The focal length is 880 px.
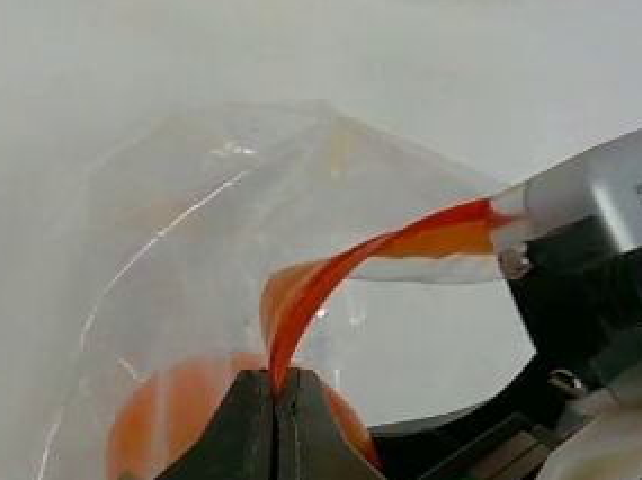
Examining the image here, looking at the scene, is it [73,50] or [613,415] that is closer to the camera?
[613,415]

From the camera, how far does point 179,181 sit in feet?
1.307

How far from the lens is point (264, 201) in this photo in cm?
41.6

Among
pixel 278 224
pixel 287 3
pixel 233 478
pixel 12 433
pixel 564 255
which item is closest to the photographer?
pixel 233 478

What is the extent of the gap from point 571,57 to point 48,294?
0.375 m

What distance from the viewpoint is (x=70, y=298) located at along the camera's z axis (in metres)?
0.357

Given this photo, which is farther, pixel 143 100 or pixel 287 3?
pixel 287 3

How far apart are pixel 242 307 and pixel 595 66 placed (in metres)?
0.322

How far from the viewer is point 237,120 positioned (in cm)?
42.3

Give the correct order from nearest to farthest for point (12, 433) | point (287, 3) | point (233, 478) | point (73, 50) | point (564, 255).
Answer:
point (233, 478) < point (564, 255) < point (12, 433) < point (73, 50) < point (287, 3)

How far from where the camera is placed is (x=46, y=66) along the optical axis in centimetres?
37.7

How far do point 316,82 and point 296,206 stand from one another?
7.3 cm

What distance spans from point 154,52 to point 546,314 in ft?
1.012

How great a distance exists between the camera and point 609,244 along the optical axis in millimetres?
128

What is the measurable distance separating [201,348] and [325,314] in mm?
71

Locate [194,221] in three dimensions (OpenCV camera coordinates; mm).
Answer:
(-57, -8, 396)

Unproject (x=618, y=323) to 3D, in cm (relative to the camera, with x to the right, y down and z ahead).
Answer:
(4.3, 1.2, 13.0)

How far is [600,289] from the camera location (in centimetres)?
13.1

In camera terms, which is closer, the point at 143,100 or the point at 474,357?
the point at 143,100

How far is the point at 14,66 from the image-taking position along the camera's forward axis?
36.9 centimetres

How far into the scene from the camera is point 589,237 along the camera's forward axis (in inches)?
5.12

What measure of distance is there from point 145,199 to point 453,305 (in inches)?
6.95

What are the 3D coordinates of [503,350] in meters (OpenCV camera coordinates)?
(0.098, 0.060, 0.480)
